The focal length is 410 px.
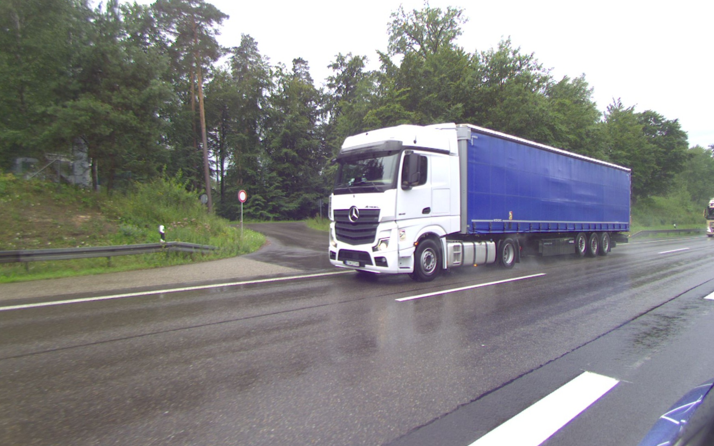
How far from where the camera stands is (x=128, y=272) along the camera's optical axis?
12.0 meters

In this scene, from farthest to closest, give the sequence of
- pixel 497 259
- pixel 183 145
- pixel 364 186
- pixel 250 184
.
pixel 183 145 → pixel 250 184 → pixel 497 259 → pixel 364 186

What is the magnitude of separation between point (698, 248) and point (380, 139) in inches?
822

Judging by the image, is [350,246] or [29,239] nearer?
[350,246]

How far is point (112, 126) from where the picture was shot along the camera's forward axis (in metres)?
14.2

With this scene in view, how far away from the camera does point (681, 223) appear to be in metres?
53.3

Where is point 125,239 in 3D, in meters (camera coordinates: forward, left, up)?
(14.30, 8.26, -0.56)

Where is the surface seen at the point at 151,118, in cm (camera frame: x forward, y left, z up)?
(1616, 828, 407)

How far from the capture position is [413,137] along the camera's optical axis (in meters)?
9.57

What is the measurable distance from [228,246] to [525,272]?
456 inches

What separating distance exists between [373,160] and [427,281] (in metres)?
3.91

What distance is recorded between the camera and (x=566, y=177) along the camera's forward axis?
48.5 feet

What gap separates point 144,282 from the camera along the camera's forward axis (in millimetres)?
9593

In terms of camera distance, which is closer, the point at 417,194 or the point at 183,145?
the point at 417,194

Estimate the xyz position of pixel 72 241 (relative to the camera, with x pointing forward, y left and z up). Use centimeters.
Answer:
(1283, 914, -57)

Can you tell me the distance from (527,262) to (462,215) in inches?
167

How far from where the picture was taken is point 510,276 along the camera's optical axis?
10636 mm

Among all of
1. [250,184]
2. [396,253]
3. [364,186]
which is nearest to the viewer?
[396,253]

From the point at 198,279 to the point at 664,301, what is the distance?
9782 millimetres

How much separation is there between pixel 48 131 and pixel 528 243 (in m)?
17.2

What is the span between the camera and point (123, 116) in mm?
14219

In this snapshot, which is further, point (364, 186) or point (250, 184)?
point (250, 184)

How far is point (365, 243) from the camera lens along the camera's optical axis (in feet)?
32.7
